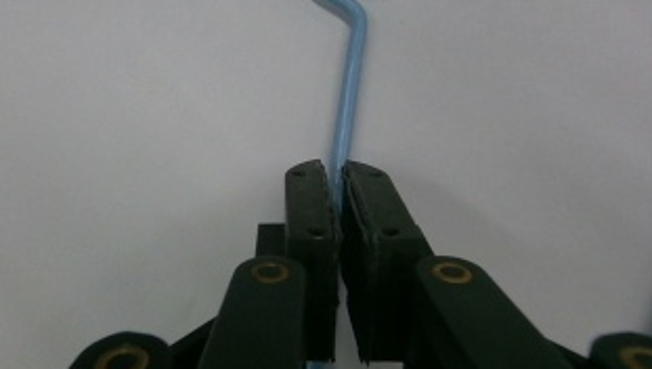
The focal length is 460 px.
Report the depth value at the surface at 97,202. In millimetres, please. 112 mm.
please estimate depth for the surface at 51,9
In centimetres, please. 13 cm.
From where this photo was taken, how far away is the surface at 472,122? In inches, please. 5 in.
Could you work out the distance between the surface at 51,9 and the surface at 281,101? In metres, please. 0.07 m.
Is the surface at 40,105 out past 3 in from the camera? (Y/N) Y.
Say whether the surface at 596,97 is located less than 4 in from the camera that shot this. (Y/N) N.
